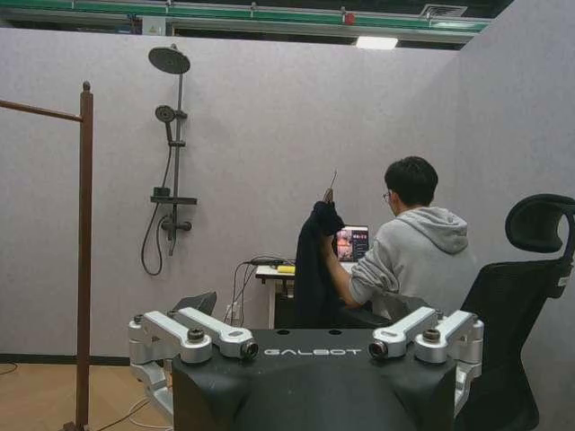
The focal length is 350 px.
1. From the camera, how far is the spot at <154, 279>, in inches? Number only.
87.6
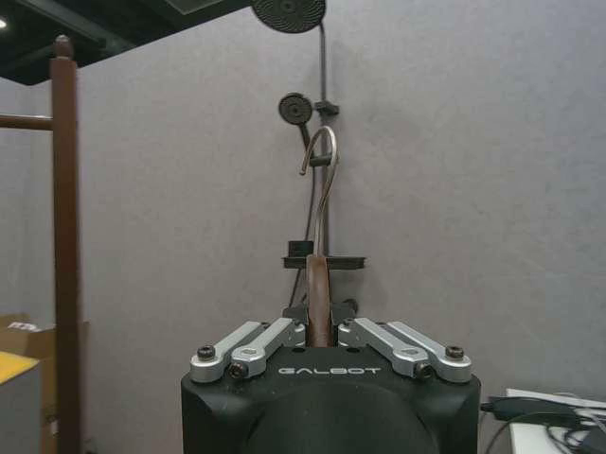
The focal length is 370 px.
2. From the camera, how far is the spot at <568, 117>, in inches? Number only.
31.5
